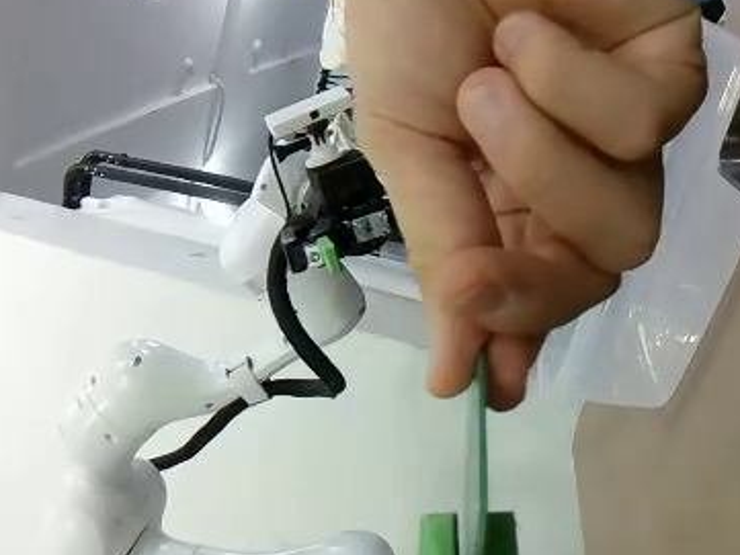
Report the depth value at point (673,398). Approximately 558 millimeters
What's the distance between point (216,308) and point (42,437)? Approximately 858 millimeters
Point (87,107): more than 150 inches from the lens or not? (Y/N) N
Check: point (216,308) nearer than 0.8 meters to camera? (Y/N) N
